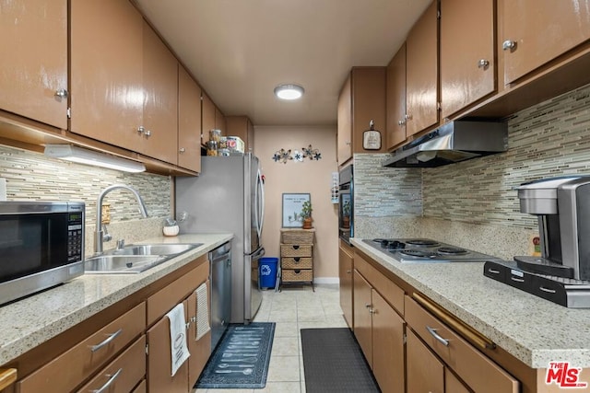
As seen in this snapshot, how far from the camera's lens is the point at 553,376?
583 mm

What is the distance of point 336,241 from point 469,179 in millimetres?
2537

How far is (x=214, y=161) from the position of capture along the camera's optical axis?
9.04 ft

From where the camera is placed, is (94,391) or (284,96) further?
(284,96)

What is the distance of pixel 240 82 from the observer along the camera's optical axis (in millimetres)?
2641

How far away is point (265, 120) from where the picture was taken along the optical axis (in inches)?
152

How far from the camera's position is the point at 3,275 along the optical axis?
794 millimetres

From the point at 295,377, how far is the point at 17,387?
1.63 meters

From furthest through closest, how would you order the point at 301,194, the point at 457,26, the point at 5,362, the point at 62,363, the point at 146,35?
the point at 301,194 → the point at 146,35 → the point at 457,26 → the point at 62,363 → the point at 5,362

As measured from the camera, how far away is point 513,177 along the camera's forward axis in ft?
4.60

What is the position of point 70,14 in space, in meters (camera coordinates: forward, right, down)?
(1.11, -0.88, -0.71)

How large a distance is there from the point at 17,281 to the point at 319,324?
2.38m

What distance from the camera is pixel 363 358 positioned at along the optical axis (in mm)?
2139

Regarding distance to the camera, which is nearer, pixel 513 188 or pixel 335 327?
pixel 513 188

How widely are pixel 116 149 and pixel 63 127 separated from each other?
363 mm

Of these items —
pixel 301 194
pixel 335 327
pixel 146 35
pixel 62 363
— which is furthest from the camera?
pixel 301 194

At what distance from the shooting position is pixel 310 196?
4125 mm

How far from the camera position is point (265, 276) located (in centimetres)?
377

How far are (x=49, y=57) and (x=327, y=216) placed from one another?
11.4 ft

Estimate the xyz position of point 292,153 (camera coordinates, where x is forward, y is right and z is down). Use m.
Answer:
(4.12, -0.03, -0.63)

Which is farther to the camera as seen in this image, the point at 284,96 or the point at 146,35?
the point at 284,96

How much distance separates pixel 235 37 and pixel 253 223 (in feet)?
5.36

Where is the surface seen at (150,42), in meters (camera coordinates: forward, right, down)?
(1.75, -0.89, -0.95)
